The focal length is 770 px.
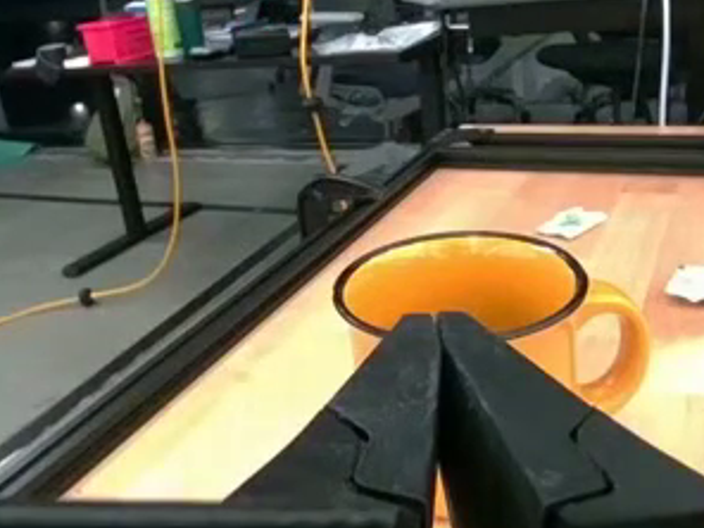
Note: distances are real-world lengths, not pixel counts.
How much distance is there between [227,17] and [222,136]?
4.789ft

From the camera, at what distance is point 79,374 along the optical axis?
91.11 inches

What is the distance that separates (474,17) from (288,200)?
94.60 inches

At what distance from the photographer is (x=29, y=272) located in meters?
3.120

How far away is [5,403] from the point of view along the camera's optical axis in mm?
2219

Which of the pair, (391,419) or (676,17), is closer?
(391,419)

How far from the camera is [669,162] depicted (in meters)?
0.735

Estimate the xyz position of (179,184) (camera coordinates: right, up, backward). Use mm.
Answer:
(-872, 405, -3886)

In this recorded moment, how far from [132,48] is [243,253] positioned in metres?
0.899

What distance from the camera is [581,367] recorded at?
1.477 ft

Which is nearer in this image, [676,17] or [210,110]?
[676,17]

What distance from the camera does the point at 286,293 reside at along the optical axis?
58.1 centimetres

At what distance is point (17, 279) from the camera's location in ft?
10.106

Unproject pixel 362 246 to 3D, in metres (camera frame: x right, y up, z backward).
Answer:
(0.009, 0.016, -0.656)

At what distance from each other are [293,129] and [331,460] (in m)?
3.962

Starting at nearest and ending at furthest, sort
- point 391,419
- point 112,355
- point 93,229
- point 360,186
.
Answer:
1. point 391,419
2. point 360,186
3. point 112,355
4. point 93,229

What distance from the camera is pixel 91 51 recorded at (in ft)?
8.336

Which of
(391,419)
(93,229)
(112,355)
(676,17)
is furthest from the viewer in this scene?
(93,229)

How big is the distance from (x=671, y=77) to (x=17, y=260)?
2.919m

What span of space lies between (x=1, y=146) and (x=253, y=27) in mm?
3128

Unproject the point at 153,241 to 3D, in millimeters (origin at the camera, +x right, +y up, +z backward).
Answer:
(-852, 99, -3310)

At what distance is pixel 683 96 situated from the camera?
1.053m

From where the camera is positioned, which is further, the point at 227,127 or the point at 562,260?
the point at 227,127
